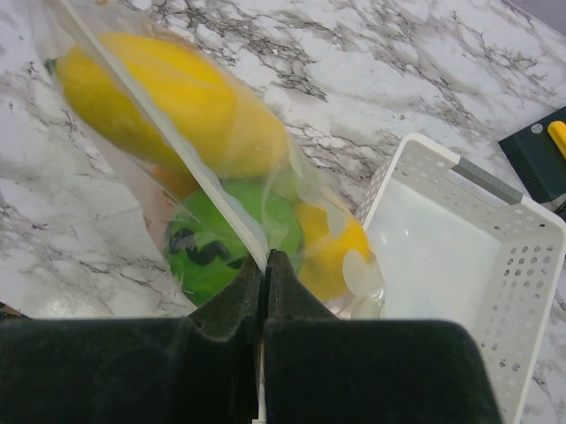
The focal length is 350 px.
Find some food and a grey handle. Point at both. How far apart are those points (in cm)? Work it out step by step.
Food: pixel (205, 252), depth ~ 16.5 cm
Grey handle: pixel (469, 170), depth ~ 35.7 cm
Difference across the image ~ 23.7 cm
Depth difference = 35.7 - 16.5 = 19.2 cm
Straight-line distance = sqrt(difference across the image**2 + depth difference**2) = sqrt(23.7**2 + 19.2**2) = 30.5 cm
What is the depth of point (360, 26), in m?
0.474
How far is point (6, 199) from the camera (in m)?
0.349
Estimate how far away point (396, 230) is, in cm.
41.7
